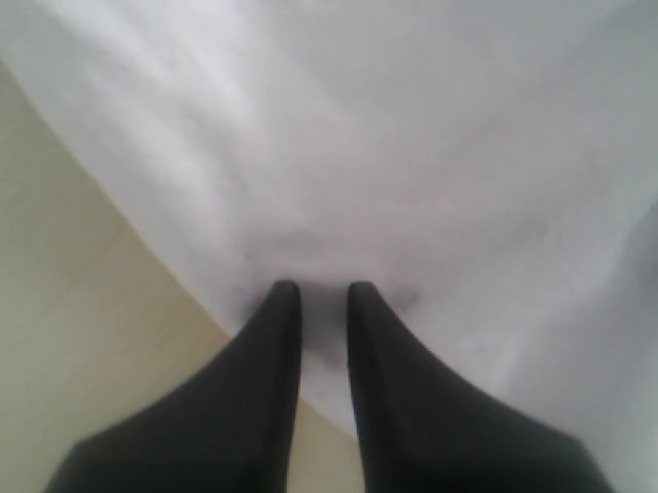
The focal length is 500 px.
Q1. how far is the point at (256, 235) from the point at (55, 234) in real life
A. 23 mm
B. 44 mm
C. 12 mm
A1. B.

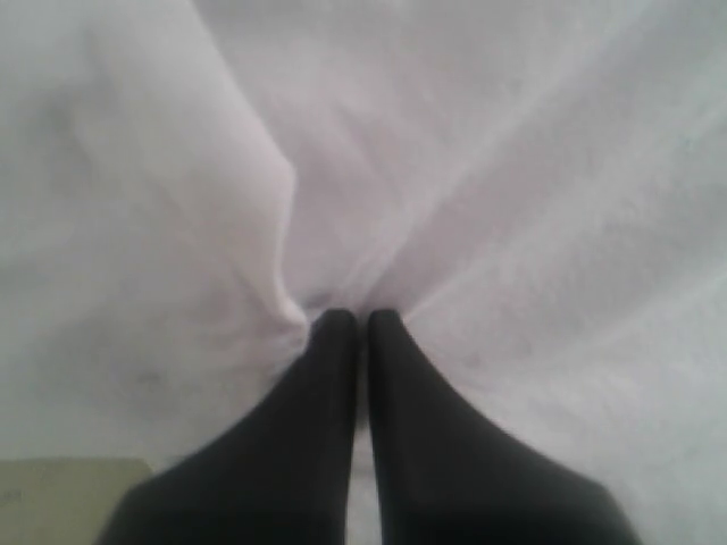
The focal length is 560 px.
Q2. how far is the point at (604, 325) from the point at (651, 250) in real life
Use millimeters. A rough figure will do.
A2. 20 mm

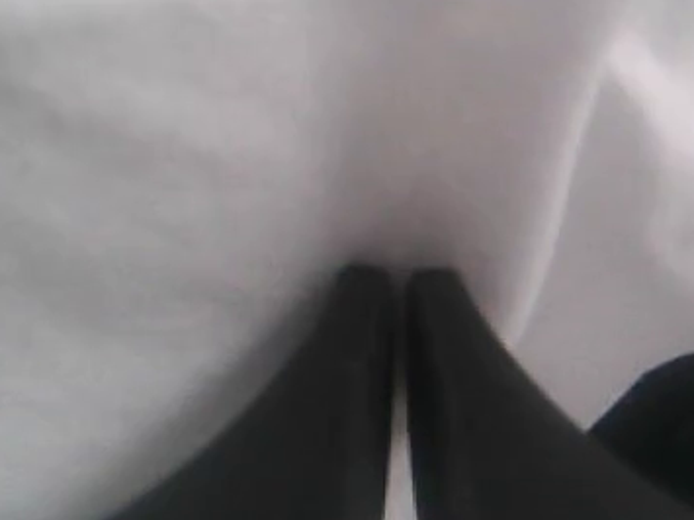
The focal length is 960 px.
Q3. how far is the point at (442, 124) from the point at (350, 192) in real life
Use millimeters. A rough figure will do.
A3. 15 mm

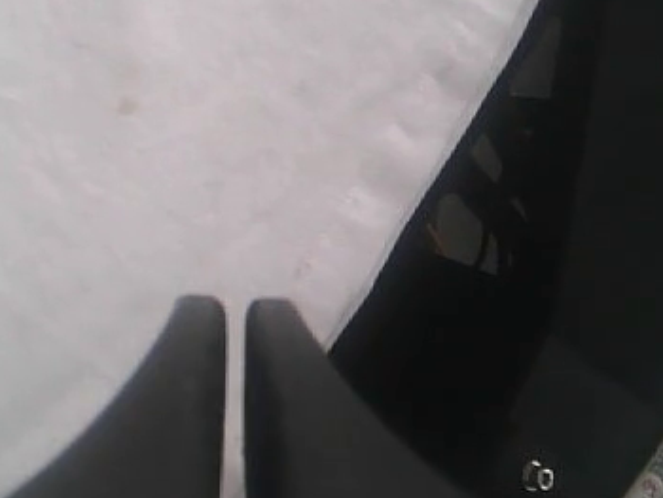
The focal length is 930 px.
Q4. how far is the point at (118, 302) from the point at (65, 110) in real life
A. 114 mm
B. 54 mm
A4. B.

